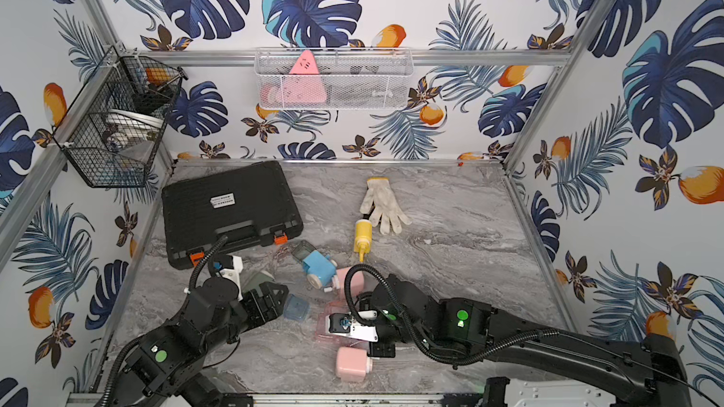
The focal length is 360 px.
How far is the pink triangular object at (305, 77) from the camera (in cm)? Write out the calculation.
Edges: (305, 51), (305, 103)
Real size: about 12.8 cm
Size in the image = 103 - 51 = 52 px
Depth = focal length * real size / size in the image = 360 * 12.8 / 52 = 88.6 cm
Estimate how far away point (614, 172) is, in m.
0.826
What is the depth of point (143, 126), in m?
0.818
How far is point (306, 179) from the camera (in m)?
1.200
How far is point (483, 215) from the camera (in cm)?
110.7
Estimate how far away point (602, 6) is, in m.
0.837
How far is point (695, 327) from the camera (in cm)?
63.1
